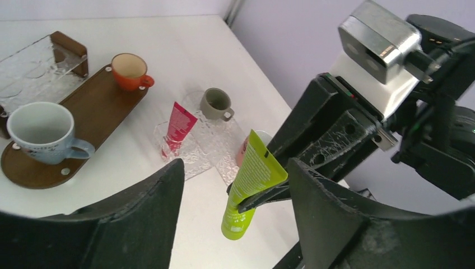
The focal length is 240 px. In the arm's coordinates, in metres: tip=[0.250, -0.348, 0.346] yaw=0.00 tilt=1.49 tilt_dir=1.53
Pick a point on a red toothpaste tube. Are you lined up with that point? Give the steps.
Red toothpaste tube: pixel (182, 123)
Where the gripper would land if lowered vertically: (149, 249)
Offset right in the image ≈ -0.003 m
Offset up in the image ≈ 0.173 m
Image right, in the arm's axes = (cos(yaw), sin(yaw)) = (cos(0.00), sin(0.00)) = (1.000, 0.000)
Image up, in the arm's axes = (-sin(yaw), cos(yaw)) = (0.000, 1.000)
Move = offset right × image right + offset up × image up = -0.003 × (1.000, 0.000) + 0.173 × (0.000, 1.000) = (-0.003, 0.173) m
Target = tip + move = (0.250, -0.348) + (-0.003, 0.173) = (0.247, -0.175) m
Length of the move = √((-0.003)² + 0.173²) = 0.173 m
Lined up (within 0.02 m)? 0.173 ≥ 0.02, so no
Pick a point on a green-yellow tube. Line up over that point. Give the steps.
Green-yellow tube: pixel (261, 174)
Where the gripper would land if lowered vertically: (149, 249)
Offset right in the image ≈ 0.030 m
Offset up in the image ≈ 0.008 m
Image right, in the arm's axes = (cos(yaw), sin(yaw)) = (cos(0.00), sin(0.00)) = (1.000, 0.000)
Image up, in the arm's axes = (-sin(yaw), cos(yaw)) = (0.000, 1.000)
Move = offset right × image right + offset up × image up = 0.030 × (1.000, 0.000) + 0.008 × (0.000, 1.000) = (0.030, 0.008) m
Target = tip + move = (0.250, -0.348) + (0.030, 0.008) = (0.280, -0.340) m
Length of the move = √(0.030² + 0.008²) = 0.031 m
Already lined up (within 0.02 m)? 0.031 ≥ 0.02, so no
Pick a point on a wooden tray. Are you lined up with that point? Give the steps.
Wooden tray: pixel (99, 103)
Where the gripper would land if lowered vertically: (149, 249)
Offset right in the image ≈ -0.147 m
Offset up in the image ≈ 0.244 m
Image right, in the arm's axes = (cos(yaw), sin(yaw)) = (cos(0.00), sin(0.00)) = (1.000, 0.000)
Image up, in the arm's axes = (-sin(yaw), cos(yaw)) = (0.000, 1.000)
Move = offset right × image right + offset up × image up = -0.147 × (1.000, 0.000) + 0.244 × (0.000, 1.000) = (-0.147, 0.244) m
Target = tip + move = (0.250, -0.348) + (-0.147, 0.244) = (0.103, -0.104) m
Length of the move = √((-0.147)² + 0.244²) = 0.285 m
Lined up (within 0.02 m)? 0.285 ≥ 0.02, so no
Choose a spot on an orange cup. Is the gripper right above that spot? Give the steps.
Orange cup: pixel (129, 65)
Where the gripper would land if lowered vertically: (149, 249)
Offset right in the image ≈ -0.114 m
Offset up in the image ≈ 0.313 m
Image right, in the arm's axes = (cos(yaw), sin(yaw)) = (cos(0.00), sin(0.00)) = (1.000, 0.000)
Image up, in the arm's axes = (-sin(yaw), cos(yaw)) = (0.000, 1.000)
Move = offset right × image right + offset up × image up = -0.114 × (1.000, 0.000) + 0.313 × (0.000, 1.000) = (-0.114, 0.313) m
Target = tip + move = (0.250, -0.348) + (-0.114, 0.313) = (0.136, -0.035) m
Length of the move = √((-0.114)² + 0.313²) = 0.333 m
Lined up (within 0.02 m)? 0.333 ≥ 0.02, so no
